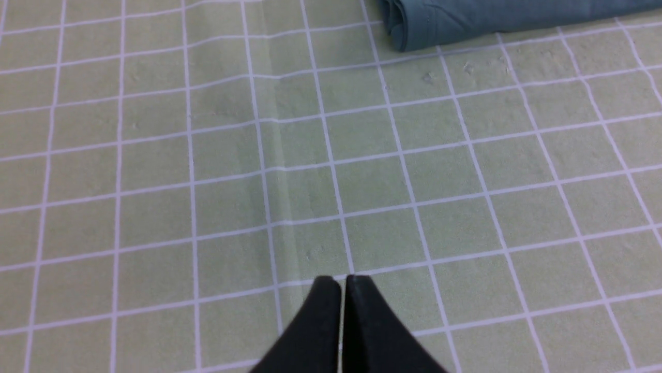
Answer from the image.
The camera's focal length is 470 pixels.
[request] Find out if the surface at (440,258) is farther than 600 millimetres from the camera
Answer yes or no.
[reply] No
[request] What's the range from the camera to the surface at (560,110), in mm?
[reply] 333 millimetres
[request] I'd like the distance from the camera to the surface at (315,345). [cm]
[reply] 8.2 centimetres
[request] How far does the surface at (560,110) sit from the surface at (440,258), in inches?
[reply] 5.7 inches
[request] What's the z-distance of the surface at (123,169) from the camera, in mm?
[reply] 318 millimetres
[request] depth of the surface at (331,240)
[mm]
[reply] 294 millimetres
